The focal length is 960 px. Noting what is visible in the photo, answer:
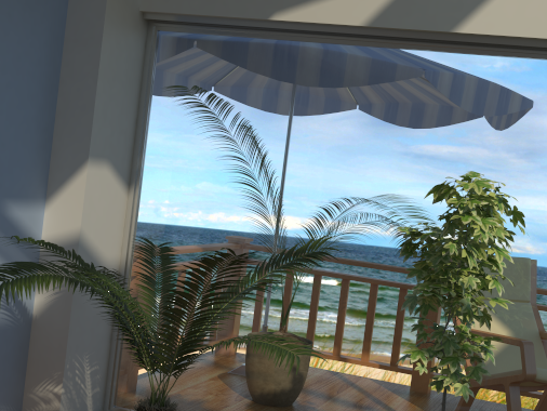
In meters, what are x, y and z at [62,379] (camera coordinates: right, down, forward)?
(-0.97, 0.80, 4.42)

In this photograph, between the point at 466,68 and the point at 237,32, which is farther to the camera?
the point at 237,32

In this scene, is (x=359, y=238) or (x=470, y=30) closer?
(x=470, y=30)

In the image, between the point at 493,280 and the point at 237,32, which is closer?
the point at 493,280

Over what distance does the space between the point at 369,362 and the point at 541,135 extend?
1.27 m

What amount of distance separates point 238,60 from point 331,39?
0.47m

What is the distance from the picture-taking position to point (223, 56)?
461 cm

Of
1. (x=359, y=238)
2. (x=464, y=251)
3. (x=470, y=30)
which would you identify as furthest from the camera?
(x=359, y=238)

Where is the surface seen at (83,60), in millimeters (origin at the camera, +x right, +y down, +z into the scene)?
(-865, -663, 4394)

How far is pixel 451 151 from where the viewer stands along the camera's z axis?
13.9 ft

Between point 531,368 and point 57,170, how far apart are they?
2296mm

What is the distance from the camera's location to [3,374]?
4326 millimetres

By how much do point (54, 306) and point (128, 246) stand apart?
0.51m

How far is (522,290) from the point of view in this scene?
13.5 feet

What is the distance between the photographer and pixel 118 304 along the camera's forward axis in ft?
12.1

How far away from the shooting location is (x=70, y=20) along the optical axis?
4418 millimetres

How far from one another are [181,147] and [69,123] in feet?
1.84

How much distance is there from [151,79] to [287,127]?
75cm

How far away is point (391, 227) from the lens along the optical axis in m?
4.31

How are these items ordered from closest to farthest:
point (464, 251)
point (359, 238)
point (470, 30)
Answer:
point (464, 251) < point (470, 30) < point (359, 238)

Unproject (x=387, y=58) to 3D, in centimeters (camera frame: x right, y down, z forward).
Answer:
(52, -66, 433)

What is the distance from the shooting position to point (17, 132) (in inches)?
165

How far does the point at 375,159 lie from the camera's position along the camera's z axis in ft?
14.3
